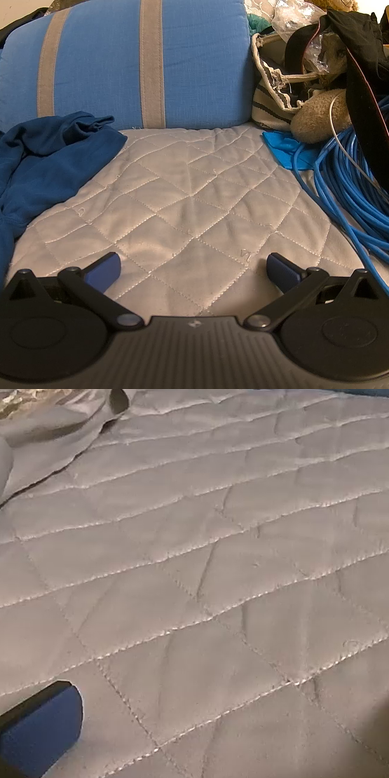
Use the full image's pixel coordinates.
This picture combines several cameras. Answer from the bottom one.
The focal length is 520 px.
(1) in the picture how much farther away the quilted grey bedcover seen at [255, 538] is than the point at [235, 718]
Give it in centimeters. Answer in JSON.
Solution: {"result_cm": 8}
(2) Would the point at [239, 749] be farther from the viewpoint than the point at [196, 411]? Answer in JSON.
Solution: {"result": false}
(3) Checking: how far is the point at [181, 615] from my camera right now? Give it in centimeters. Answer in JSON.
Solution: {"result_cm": 19}
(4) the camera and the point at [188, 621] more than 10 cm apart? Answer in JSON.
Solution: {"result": true}
